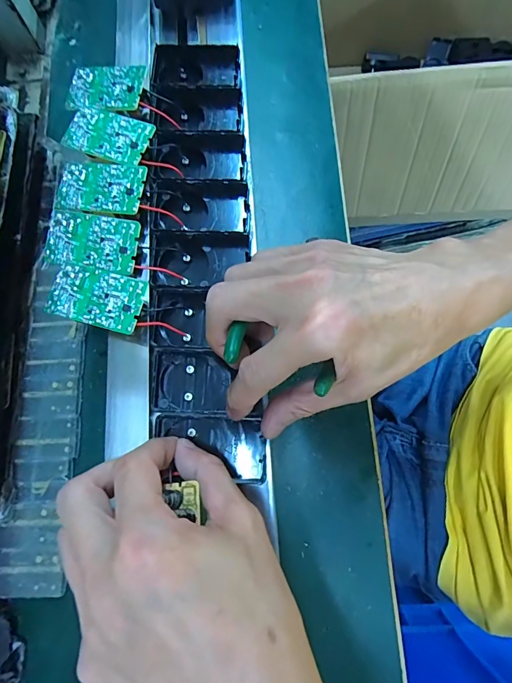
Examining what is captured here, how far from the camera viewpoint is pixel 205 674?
14.4 centimetres

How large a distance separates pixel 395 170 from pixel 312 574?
0.50 metres

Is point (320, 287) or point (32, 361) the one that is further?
point (32, 361)

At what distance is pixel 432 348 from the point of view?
201 millimetres

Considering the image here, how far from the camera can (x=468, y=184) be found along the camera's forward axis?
538 millimetres

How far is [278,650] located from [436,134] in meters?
0.56

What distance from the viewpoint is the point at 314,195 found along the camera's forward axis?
363 mm

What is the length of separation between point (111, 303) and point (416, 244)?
704 millimetres

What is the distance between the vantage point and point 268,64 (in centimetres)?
39.3

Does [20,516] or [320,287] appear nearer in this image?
[320,287]

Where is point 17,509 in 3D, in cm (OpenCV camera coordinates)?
(-18.8, 13.3, 29.7)

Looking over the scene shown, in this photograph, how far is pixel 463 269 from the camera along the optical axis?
0.21 meters

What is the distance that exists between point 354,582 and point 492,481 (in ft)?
0.54

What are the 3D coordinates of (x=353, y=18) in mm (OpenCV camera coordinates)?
(204, -676, 786)

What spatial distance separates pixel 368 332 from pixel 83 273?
190mm

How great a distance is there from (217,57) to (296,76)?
0.11m

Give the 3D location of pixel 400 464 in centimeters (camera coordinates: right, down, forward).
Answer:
(15.6, 13.3, 40.6)

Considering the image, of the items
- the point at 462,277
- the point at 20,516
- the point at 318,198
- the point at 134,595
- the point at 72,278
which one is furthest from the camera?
the point at 318,198

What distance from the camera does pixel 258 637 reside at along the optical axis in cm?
14.9

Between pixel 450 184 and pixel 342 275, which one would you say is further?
pixel 450 184

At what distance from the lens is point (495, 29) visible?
82.5 cm

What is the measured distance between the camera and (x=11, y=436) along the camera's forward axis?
0.31 m

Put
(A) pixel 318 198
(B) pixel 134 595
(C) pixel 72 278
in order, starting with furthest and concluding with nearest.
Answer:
1. (A) pixel 318 198
2. (C) pixel 72 278
3. (B) pixel 134 595
